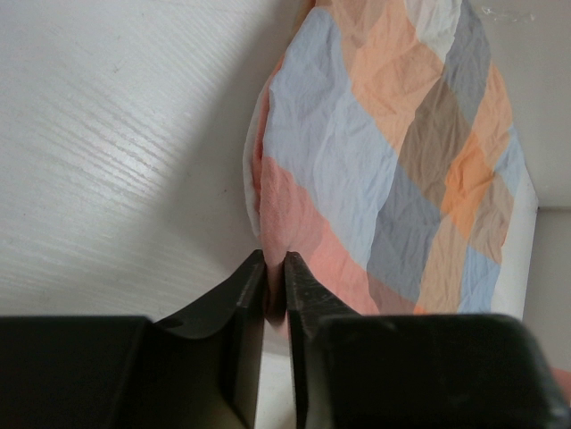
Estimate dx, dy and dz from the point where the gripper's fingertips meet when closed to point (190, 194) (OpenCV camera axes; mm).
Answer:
(-43, -29, 26)

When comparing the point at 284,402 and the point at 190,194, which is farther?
the point at 284,402

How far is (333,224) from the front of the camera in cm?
23.7

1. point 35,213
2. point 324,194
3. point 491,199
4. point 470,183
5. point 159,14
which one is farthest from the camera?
point 491,199

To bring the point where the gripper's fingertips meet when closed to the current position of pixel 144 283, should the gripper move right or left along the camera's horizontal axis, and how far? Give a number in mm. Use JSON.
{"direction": "left", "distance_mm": 60}

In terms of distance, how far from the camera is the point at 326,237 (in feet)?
0.752

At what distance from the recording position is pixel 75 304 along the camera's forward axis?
0.461 feet

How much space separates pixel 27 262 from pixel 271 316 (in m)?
0.093

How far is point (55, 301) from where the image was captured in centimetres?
13.5

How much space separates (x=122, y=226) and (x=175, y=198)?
1.10 inches

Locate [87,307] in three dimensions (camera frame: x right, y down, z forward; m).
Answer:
(-0.083, 0.036, 0.144)

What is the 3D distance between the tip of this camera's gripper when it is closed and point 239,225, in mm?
52

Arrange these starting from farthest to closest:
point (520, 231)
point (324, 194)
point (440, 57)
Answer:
point (520, 231)
point (440, 57)
point (324, 194)

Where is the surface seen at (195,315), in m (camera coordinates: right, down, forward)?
(-0.021, 0.022, 0.079)

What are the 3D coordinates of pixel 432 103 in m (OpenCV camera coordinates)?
(0.135, -0.109, 0.325)

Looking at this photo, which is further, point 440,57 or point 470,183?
point 470,183

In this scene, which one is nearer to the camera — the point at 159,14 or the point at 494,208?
the point at 159,14

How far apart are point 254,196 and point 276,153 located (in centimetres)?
2.5

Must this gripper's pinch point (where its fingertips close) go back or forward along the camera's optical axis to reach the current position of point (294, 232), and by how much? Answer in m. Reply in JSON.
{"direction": "forward", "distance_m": 0.039}

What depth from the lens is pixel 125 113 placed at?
0.152 meters

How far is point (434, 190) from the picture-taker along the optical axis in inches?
13.95

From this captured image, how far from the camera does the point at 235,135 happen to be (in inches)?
7.61

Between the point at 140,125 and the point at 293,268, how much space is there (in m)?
0.098

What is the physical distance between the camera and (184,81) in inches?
6.73

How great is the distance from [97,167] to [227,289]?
8.8cm

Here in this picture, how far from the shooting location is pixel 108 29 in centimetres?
14.6

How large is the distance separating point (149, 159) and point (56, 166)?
1.47 inches
